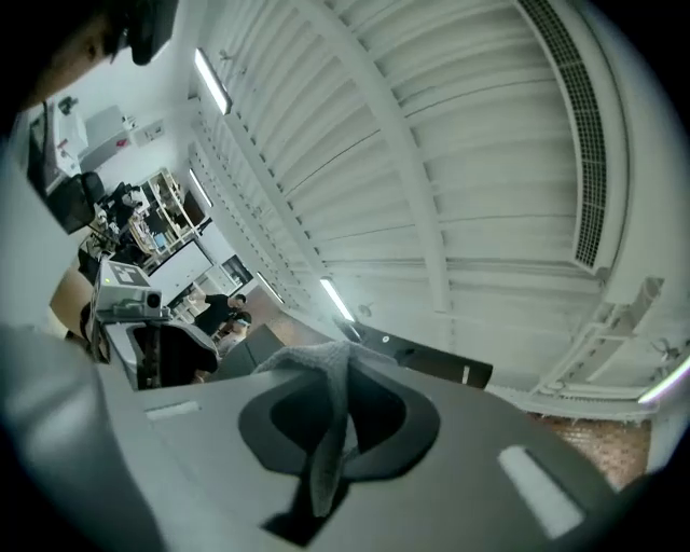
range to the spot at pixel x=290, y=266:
3496 mm
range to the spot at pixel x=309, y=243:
2318 mm
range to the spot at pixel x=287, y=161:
1537 mm
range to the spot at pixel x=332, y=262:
2312 mm
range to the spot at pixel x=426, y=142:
775 mm
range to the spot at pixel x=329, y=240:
2034 mm
